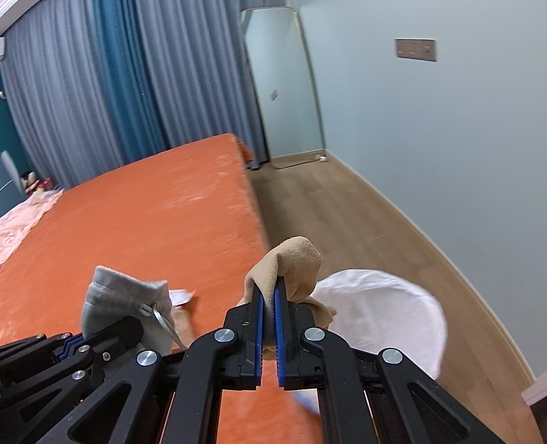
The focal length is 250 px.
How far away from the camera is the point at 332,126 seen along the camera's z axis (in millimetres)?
1860

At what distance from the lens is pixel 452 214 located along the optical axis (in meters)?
0.856

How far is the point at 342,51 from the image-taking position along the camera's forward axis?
128.3cm

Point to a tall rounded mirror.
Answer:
[282,88]

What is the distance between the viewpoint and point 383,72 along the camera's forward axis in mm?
1003

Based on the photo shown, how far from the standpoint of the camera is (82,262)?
64.5cm

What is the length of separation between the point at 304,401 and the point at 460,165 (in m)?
0.945

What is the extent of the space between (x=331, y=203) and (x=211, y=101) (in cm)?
125.3

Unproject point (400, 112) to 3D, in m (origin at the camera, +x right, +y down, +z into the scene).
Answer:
(0.615, -0.532, 1.007)

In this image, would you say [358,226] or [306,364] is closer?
[306,364]

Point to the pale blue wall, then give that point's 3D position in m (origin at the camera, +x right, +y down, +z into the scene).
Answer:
[449,136], at (0.688, -0.336, 0.754)

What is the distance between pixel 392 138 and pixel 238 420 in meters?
1.328

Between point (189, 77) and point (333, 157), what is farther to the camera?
point (333, 157)

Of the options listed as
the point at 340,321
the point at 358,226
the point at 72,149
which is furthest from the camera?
the point at 72,149

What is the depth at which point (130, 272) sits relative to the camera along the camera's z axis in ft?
1.878

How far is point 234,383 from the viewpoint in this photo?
0.218 feet

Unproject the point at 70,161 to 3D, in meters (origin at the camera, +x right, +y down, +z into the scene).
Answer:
(-1.905, -0.574, 1.713)

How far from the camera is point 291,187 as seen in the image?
71.60 inches

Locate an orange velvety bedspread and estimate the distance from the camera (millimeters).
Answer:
(140,216), 817 millimeters

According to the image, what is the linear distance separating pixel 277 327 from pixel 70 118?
248.8 cm
